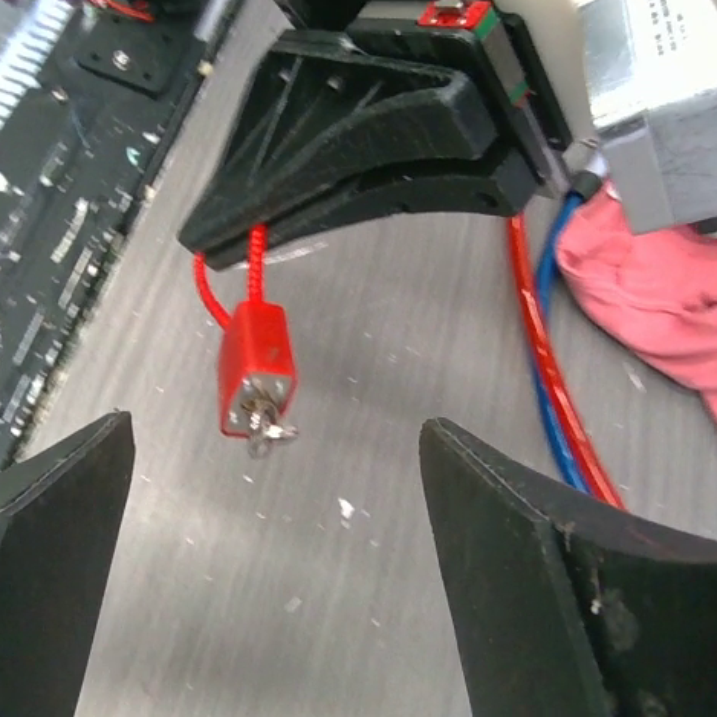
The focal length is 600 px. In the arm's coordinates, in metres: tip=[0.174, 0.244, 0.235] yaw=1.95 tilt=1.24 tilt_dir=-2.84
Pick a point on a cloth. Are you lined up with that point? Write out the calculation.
Cloth: pixel (691, 303)
Spot straight below the gripper: (254, 451)
Offset right in the image ≈ 0.354 m
Offset up in the image ≈ 0.155 m
Image right, in the arm's axes = (cos(yaw), sin(yaw)) = (cos(1.95), sin(1.95)) = (-0.370, 0.929)
Image up, in the arm's axes = (-sin(yaw), cos(yaw)) = (-0.929, -0.370)
Move = offset right * image right + offset up * image up = 0.354 * (-0.370, 0.929) + 0.155 * (-0.929, -0.370) = (-0.275, 0.272) m
Target = tip + move = (0.174, 0.244) + (-0.275, 0.272) = (-0.101, 0.516) m
Length of the move = sqrt((-0.275)^2 + 0.272^2) = 0.387 m
Lined up (within 0.02 m)? 0.387 >= 0.02, so no
